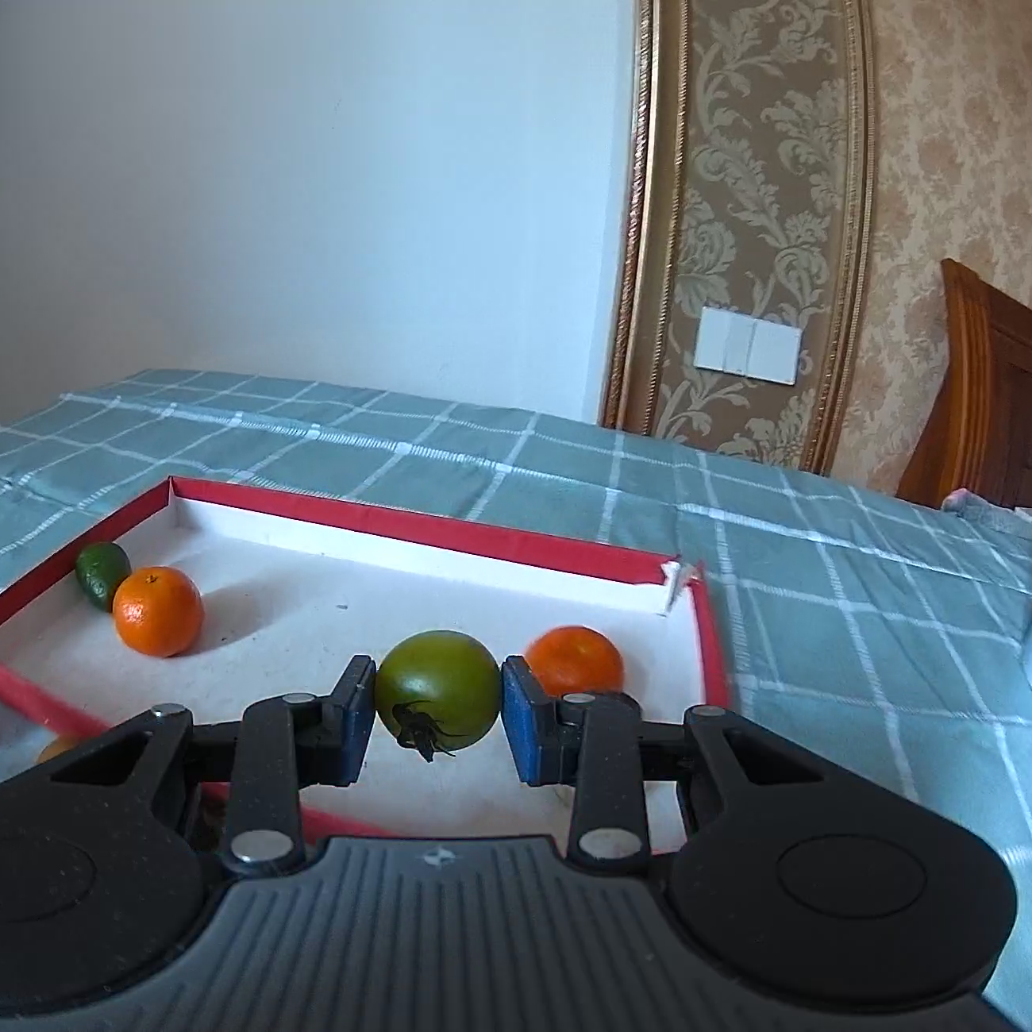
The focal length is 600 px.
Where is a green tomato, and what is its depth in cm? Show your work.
Pixel: (436, 693)
Opposite edges: (411, 636), (466, 746)
Size in the image = sqrt((466 - 411)^2 + (746 - 636)^2) = 123 px
Actual size ≈ 2.8 cm
Depth = focal length * actual size / size in the image = 600 * 2.8 / 123 = 13.7 cm
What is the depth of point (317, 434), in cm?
53.7
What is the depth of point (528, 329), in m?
0.861
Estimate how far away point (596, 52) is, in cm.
65.0
